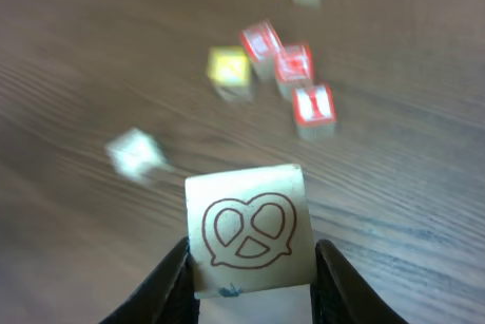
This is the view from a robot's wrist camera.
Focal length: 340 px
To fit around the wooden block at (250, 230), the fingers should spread 3.1 centimetres.
